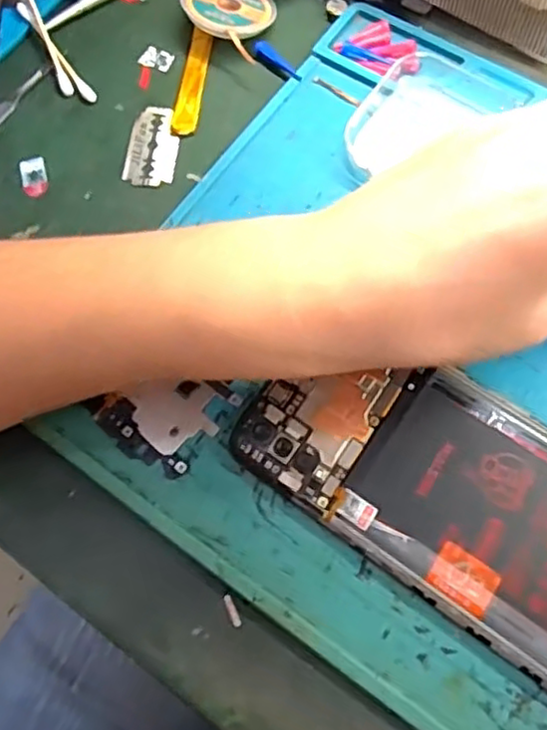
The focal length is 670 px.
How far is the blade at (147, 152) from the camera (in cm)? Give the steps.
Edge pixels: (160, 107), (145, 187)
Physical size ≈ 3.7 cm
Apparent size = √((160 − 145)² + (187 − 107)²) = 81 px
Distance from the camera = focal length × physical size / apparent size = 670 × 3.7 / 81 = 30.6 cm
